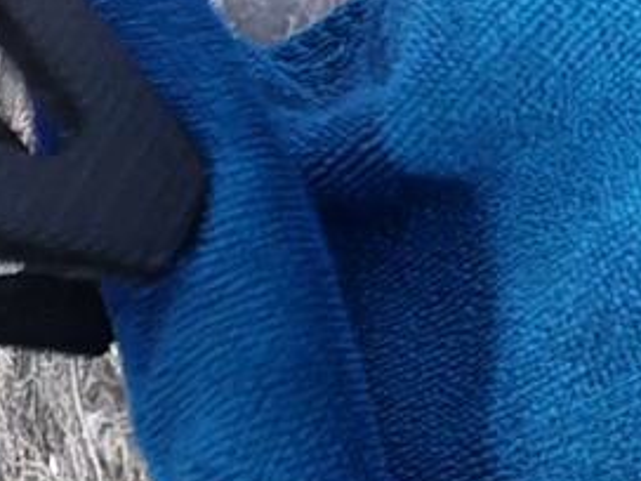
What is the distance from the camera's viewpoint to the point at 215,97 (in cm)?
9.3

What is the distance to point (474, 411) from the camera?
0.086m

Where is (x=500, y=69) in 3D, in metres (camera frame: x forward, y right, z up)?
(0.084, 0.019, 0.018)

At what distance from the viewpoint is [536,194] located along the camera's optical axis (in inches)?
3.32

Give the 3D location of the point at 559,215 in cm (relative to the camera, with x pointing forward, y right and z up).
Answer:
(8.2, 2.5, 0.3)

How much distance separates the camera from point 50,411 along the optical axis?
0.601ft

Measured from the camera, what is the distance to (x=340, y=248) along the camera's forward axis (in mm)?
102

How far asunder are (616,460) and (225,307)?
0.043 meters

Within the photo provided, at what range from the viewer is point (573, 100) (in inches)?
3.13

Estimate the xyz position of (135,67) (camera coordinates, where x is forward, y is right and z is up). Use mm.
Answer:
(82, -19, 18)

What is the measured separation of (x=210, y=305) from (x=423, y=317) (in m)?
0.025

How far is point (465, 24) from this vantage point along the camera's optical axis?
85mm

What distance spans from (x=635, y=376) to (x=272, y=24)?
0.098 m

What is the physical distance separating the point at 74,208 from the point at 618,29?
5.6 cm

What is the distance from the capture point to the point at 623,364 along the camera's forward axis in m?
0.074

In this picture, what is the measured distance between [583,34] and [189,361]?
0.177ft

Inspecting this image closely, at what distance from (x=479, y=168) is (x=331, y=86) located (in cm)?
2.8

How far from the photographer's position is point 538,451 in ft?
0.260
